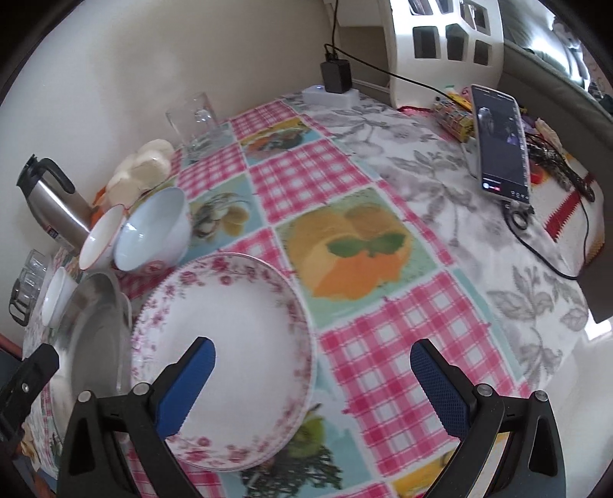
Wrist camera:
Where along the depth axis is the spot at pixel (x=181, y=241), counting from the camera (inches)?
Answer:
I'd estimate 8.4in.
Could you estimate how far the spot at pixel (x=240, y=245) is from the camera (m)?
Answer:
About 0.236m from the camera.
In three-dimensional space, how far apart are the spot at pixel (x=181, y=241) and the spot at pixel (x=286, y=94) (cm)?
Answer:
Just about 47.8cm.
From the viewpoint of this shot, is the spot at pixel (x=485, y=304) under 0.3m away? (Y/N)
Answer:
Y
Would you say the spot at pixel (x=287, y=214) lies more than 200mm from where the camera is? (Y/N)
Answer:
Y
